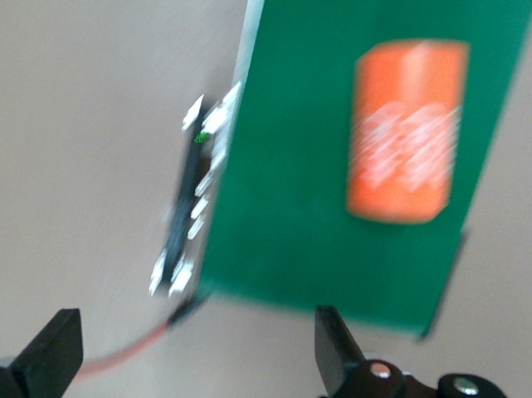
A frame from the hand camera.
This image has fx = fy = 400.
Estimate the left/right move needed to align the gripper with the orange cylinder.
1) right by 0.105 metres
2) left by 0.105 metres

1

Along the gripper's forward direction, how far do the fingertips have left to the orange cylinder?
1) 0.023 metres
2) 0.201 metres
3) 0.048 metres
4) 0.098 metres

3

